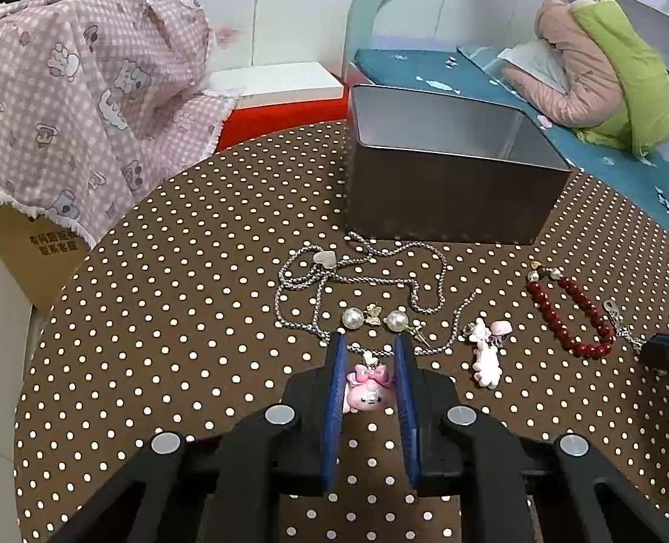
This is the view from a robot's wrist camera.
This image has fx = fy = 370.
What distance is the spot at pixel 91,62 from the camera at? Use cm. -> 48.6 cm
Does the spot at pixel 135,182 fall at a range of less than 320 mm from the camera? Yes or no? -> no
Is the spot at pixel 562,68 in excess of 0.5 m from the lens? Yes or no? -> yes
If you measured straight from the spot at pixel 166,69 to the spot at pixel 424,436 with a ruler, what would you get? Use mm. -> 1005 mm
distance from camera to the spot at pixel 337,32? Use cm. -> 127.1 cm
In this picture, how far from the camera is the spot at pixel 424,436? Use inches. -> 2.9 in
